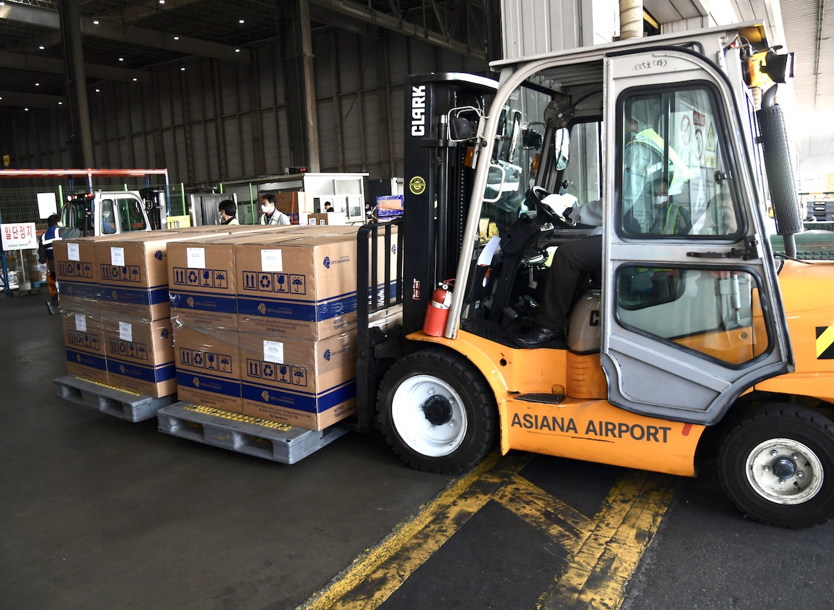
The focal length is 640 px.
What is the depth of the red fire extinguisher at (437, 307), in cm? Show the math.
Edge pixels: (446, 279), (434, 336)
Actual size: about 33.6 cm
Apparent size = sqrt((446 - 434)^2 + (336 - 279)^2) = 58 px
Depth = focal length * actual size / apparent size = 640 * 33.6 / 58 = 370.8 cm
